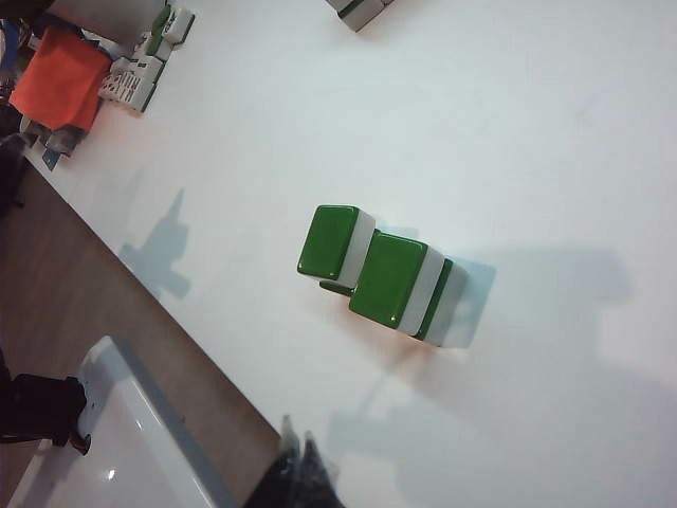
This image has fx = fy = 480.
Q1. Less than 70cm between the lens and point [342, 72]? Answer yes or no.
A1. Yes.

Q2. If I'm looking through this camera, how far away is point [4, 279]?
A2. 364.1cm.

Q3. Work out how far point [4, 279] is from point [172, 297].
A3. 398.8cm.

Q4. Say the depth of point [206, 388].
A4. 153.9cm.

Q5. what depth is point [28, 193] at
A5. 400.3cm.

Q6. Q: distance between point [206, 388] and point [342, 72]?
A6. 135.7cm.

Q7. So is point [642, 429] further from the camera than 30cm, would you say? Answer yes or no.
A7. No.

